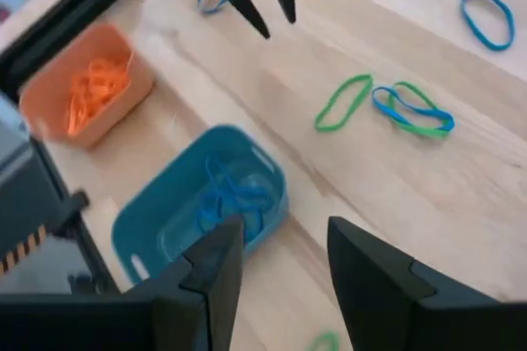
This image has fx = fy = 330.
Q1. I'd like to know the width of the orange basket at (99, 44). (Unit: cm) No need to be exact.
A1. 16 centimetres.

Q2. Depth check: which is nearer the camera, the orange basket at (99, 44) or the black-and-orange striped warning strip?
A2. The orange basket.

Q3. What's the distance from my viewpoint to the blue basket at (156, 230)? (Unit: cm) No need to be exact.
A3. 33 centimetres.

